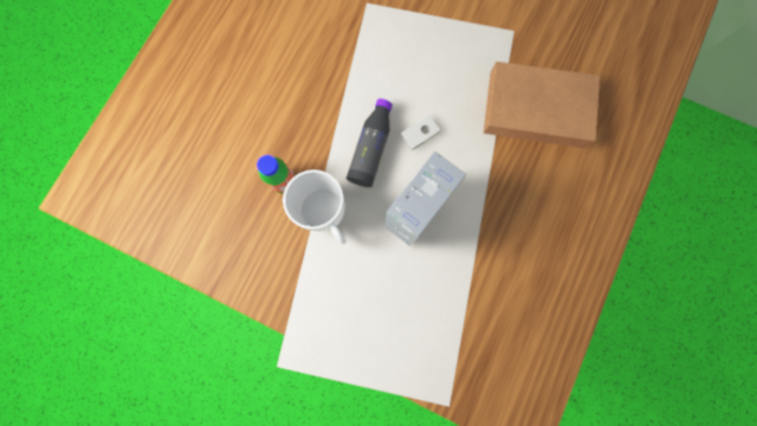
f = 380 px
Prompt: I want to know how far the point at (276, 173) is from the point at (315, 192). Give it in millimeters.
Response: 98

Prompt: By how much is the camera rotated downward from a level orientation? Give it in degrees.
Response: 80

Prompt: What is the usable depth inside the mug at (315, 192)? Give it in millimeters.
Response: 93

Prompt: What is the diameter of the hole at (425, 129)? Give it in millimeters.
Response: 18

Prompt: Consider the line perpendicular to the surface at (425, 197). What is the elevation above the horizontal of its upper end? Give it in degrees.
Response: 90

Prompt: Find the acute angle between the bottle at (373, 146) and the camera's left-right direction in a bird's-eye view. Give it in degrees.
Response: 73

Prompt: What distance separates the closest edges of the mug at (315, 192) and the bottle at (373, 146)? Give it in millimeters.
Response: 25

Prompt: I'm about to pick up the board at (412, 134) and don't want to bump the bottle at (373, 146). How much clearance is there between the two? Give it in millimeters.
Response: 21

